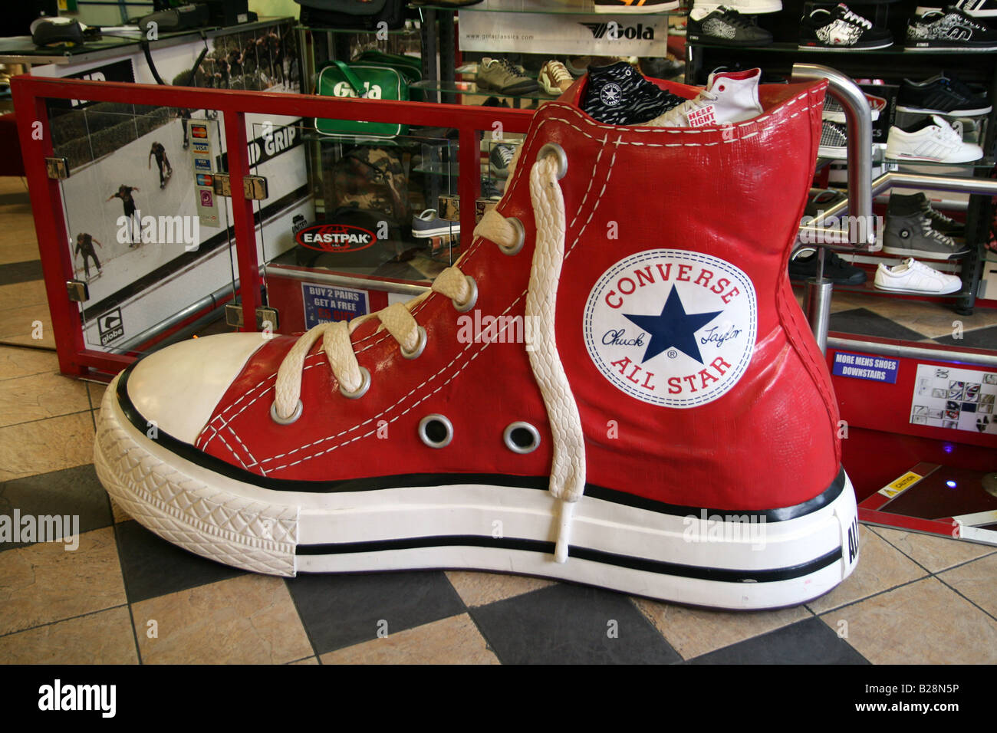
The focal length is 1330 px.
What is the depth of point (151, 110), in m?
3.809
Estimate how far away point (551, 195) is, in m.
2.571
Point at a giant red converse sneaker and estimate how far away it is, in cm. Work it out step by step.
Location: (537, 393)
Edge pixels: (113, 494), (807, 327)
Apparent size = √((807 - 113)² + (494 - 327)²) = 714 px
Physical size ≈ 145.0 cm
Depth = focal length × physical size / apparent size = 1330 × 145.0 / 714 = 270.1 cm
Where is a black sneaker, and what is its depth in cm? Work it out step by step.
Location: (624, 96)
Edge pixels: (585, 89), (680, 103)
Apparent size = √((680 - 585)² + (103 - 89)²) = 96 px
Physical size ≈ 19.1 cm
Depth = focal length × physical size / apparent size = 1330 × 19.1 / 96 = 264.6 cm
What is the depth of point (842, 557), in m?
2.762
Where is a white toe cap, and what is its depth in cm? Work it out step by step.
Location: (189, 381)
Edge pixels: (142, 414), (259, 333)
Apparent size = √((259 - 142)² + (414 - 333)²) = 142 px
Physical size ≈ 31.3 cm
Depth = focal length × physical size / apparent size = 1330 × 31.3 / 142 = 293.2 cm
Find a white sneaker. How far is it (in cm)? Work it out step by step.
Location: (717, 102)
Edge pixels: (643, 126), (761, 77)
Apparent size = √((761 - 643)² + (126 - 77)²) = 128 px
Physical size ≈ 24.3 cm
Depth = focal length × physical size / apparent size = 1330 × 24.3 / 128 = 252.5 cm
